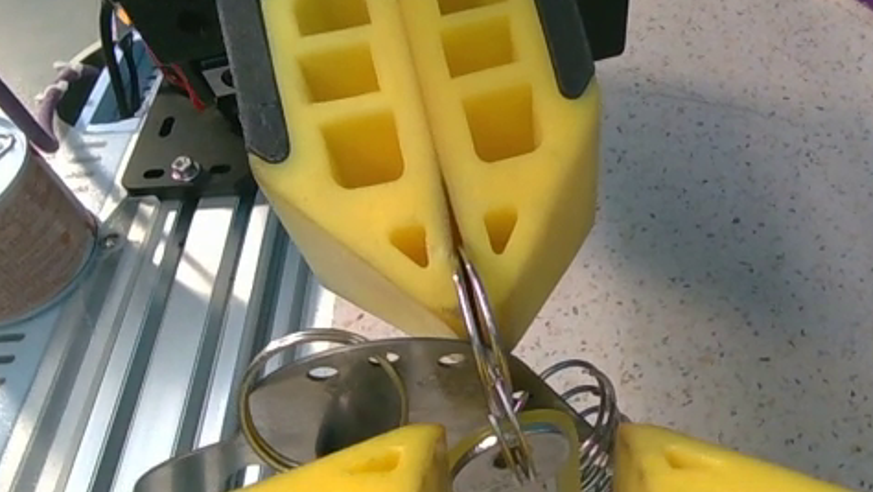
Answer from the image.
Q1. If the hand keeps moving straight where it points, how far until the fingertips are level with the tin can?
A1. 19.1 cm.

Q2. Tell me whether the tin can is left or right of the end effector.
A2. Left.

